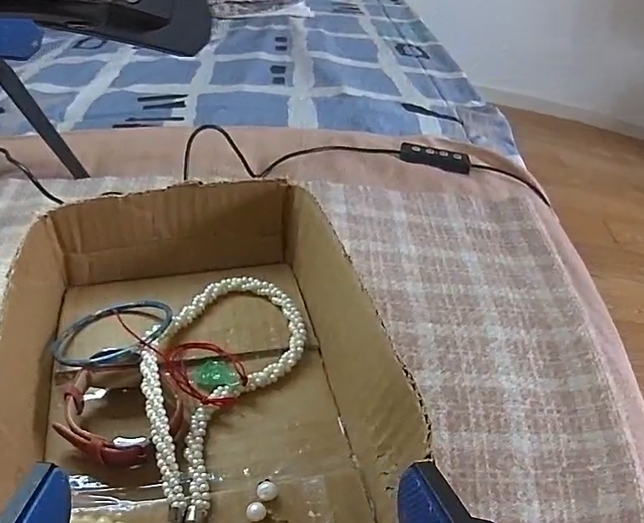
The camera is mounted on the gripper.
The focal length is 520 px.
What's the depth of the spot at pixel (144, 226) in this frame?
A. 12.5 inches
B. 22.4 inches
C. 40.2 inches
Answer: A.
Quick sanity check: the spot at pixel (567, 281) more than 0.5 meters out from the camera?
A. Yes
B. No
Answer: B.
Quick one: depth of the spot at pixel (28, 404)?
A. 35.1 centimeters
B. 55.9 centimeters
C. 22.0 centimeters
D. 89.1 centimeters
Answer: C.
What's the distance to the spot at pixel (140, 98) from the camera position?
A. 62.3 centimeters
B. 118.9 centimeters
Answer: A.
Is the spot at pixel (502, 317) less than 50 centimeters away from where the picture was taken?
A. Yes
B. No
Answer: A.
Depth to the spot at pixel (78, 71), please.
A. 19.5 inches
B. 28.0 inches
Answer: B.
